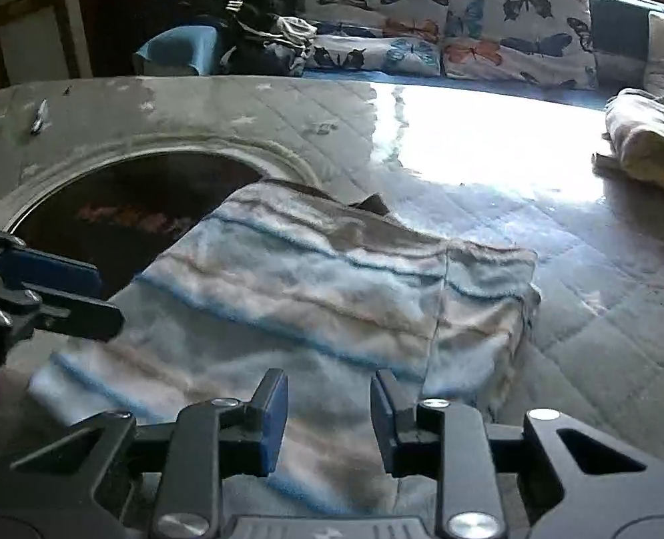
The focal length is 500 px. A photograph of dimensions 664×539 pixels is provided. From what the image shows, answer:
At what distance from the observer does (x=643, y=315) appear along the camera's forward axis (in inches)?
10.25

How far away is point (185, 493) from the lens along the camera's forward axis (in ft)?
0.218

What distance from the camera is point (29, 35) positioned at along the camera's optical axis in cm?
236.0

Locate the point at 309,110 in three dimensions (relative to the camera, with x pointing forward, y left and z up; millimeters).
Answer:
(515, 24, 170)

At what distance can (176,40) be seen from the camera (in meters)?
1.425

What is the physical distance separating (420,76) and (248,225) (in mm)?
1509

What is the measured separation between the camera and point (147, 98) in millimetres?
584

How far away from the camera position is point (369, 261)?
0.263 metres

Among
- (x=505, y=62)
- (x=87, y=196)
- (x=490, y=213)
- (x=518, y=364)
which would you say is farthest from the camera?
(x=505, y=62)

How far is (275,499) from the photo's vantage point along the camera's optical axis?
0.533 feet

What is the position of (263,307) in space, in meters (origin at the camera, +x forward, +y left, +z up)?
(0.234, 0.032, -0.018)

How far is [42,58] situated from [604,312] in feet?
10.441

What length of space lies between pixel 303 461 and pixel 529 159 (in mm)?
350

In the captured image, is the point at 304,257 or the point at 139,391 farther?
the point at 304,257

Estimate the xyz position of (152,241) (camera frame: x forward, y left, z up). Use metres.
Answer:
(0.342, 0.129, 0.020)

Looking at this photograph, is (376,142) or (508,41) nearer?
(376,142)

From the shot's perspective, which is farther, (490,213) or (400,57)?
(400,57)

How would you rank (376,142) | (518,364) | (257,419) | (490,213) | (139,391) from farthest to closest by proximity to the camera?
(376,142)
(490,213)
(518,364)
(139,391)
(257,419)

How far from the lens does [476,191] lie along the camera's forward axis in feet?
1.224

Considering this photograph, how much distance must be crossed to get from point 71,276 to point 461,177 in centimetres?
29.9

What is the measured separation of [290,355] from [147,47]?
155.4 cm

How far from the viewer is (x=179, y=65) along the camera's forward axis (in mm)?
1417

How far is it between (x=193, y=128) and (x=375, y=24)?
58.00 inches
